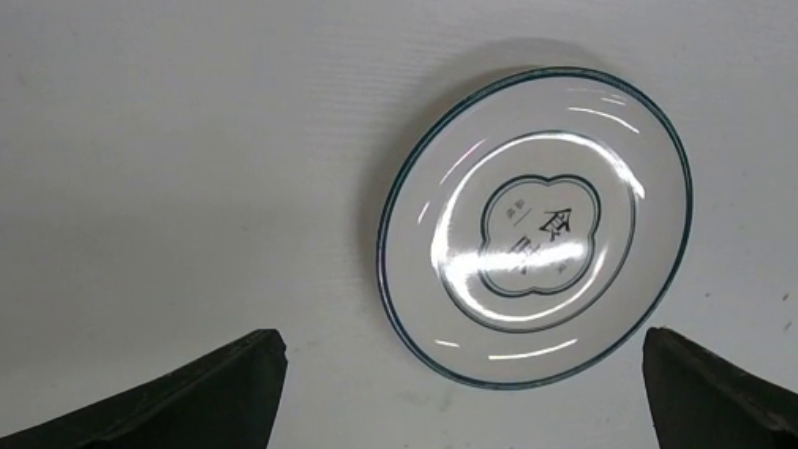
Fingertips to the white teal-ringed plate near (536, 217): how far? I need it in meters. 0.189
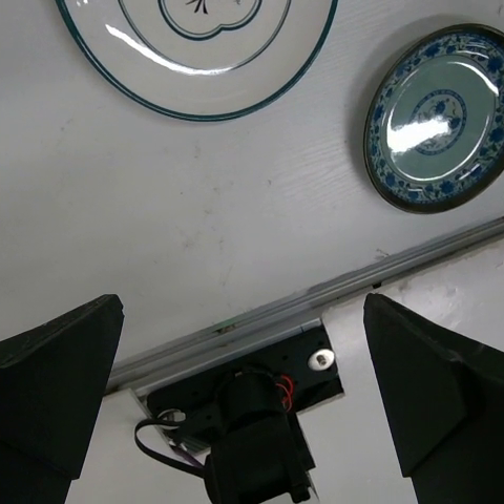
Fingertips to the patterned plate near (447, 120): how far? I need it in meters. 0.290
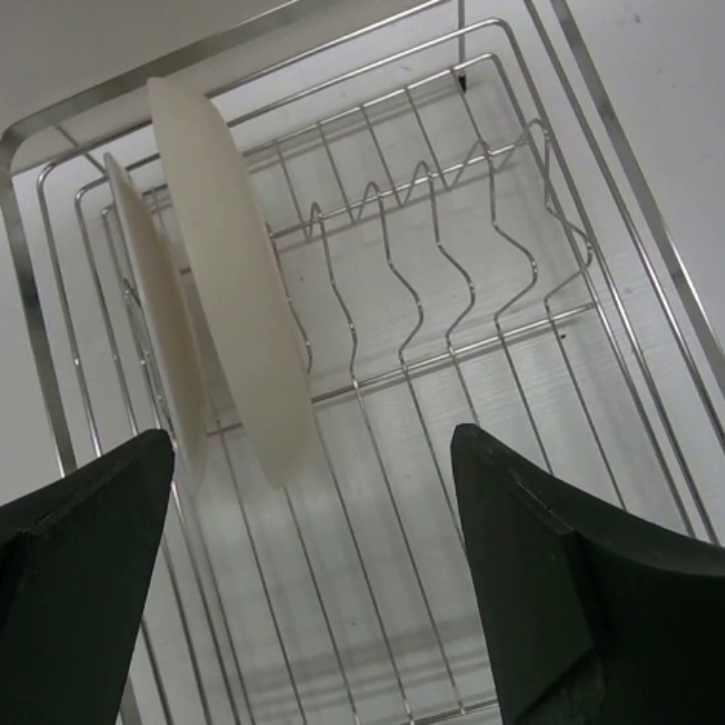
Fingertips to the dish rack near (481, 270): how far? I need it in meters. 0.266
